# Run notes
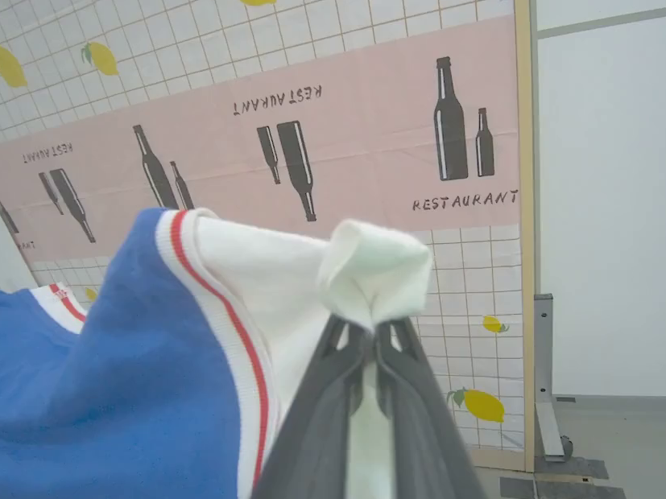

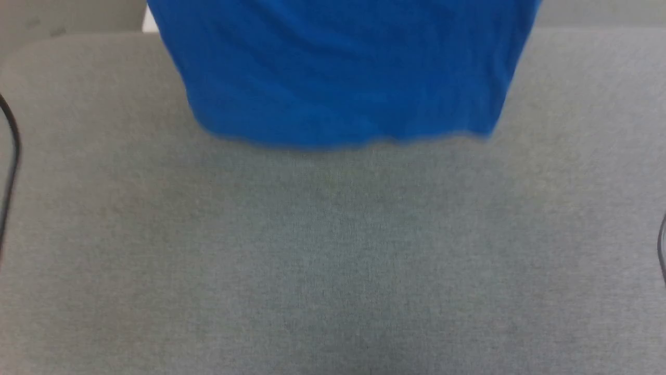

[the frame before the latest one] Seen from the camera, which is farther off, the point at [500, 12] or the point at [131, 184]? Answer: The point at [131, 184]
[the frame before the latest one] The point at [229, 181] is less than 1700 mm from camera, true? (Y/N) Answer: Y
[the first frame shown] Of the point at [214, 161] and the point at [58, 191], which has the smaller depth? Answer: The point at [214, 161]
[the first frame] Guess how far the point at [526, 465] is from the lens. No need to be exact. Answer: 834 mm
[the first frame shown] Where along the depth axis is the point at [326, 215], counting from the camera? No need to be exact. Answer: 749 mm
